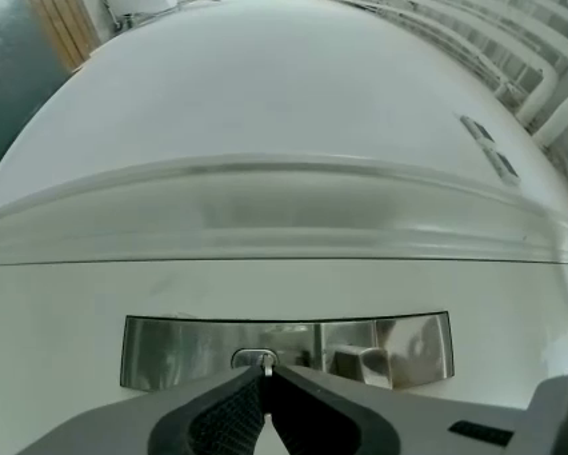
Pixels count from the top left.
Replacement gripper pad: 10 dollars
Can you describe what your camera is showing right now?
My dark-tipped gripper is in front of a white surface with a shiny metallic recessed panel, and there are white pipes in the upper right corner.
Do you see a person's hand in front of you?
No, there isn't one.
If you measured from the camera, would the spot at pixel [318, 355] or the spot at pixel [272, 271] be closer? Answer in a sentence.
In the depth comparison of the spot at pixel [318, 355] and the spot at pixel [272, 271], the closer one is the spot at pixel [318, 355].
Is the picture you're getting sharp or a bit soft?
It's a bit soft, without much fine detail.
What distance is the point seen at [172, 350] from the camera at, in millimetres? Answer in a sentence.
From the viewpoint of this photo, the point seen at [172, 350] is 134mm away.
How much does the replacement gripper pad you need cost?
The replacement gripper pad costs 10 dollars.
Give the depth of the spot at pixel [280, 186] relative to the camera. [millimetres] Answer in a sentence.
Measured from the camera, the spot at pixel [280, 186] is 207mm away.
